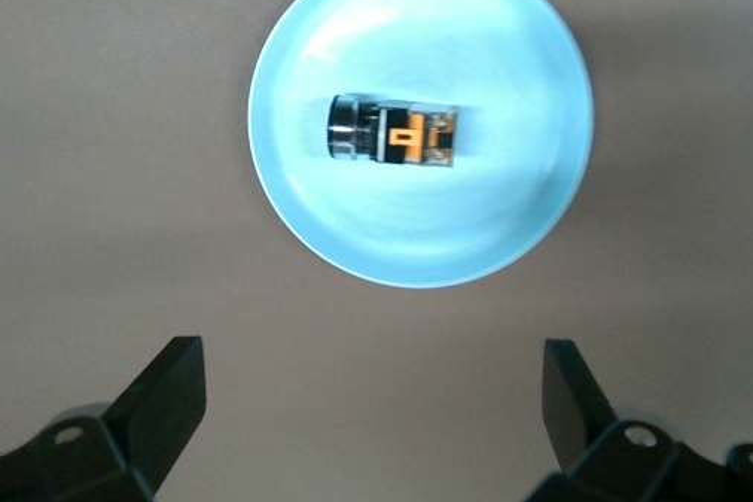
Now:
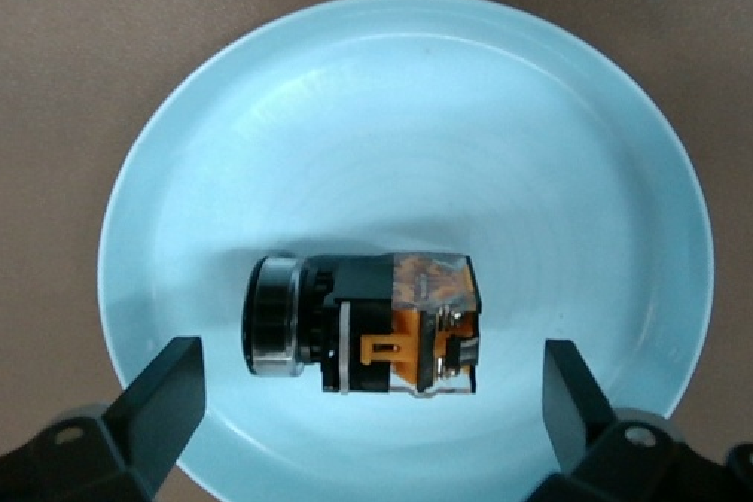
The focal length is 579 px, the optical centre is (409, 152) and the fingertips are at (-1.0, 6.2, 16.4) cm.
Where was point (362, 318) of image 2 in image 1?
[392, 119]
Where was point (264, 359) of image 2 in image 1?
[338, 145]
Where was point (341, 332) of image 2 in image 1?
[380, 125]
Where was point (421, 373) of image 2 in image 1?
[423, 152]
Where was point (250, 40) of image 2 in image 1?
out of view
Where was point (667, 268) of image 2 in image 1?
[568, 117]
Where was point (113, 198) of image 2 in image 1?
[259, 61]
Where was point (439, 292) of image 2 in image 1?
[435, 111]
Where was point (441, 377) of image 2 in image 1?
[433, 156]
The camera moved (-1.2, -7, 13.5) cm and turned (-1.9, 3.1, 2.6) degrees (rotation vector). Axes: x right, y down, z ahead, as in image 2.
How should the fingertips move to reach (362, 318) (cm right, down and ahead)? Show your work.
Match in image 1: (392, 119)
Lens distortion: small
Corrected for the turn = (392, 119) rotated by (1.9, -3.1, -2.6) degrees = (359, 101)
Shift in y = 101 - 318 = -217 px
Pixels from centre = 101 - 152 = -51 px
Depth = (focal length * move down - pixels from centre * move ahead) / shift = (579 * (-7) - (-51) * 13.5) / (-217) = (-4053 - (-688.5)) / (-217) = -3364.5 / (-217) = 15.5 cm
Right of the camera = (x - centre x) * depth / focal length = (362 - 409) * 15.5 / 579 = -1.3 cm
Down from the camera = (y - centre y) * depth / focal length = (318 - 152) * 15.5 / 579 = 4.4 cm
From the fingertips = (right, down, depth) - fingertips = (-1.3, 4.4, 15.5) - (-1.0, 6.2, 16.4) = (-0.3, -1.8, -0.9) cm
Between the fingers? no
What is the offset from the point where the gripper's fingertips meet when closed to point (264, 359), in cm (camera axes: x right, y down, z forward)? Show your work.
Match in image 1: (338, 145)
Lens distortion: small
Corrected for the turn = (338, 145) rotated by (1.9, -3.1, -2.6) degrees = (305, 130)
Shift in y = 130 - 359 = -229 px
Pixels from centre = 130 - 152 = -22 px
Depth = (focal length * move down - pixels from centre * move ahead) / shift = (579 * (-7) - (-22) * 13.5) / (-229) = (-4053 - (-297)) / (-229) = -3756 / (-229) = 16.4 cm
Right of the camera = (x - centre x) * depth / focal length = (264 - 409) * 16.4 / 579 = -4.1 cm
Down from the camera = (y - centre y) * depth / focal length = (359 - 152) * 16.4 / 579 = 5.9 cm
From the fingertips = (right, down, depth) - fingertips = (-4.1, 5.9, 16.4) - (-1.0, 6.2, 16.4) = (-3.1, -0.3, 0.0) cm
Between the fingers? maybe
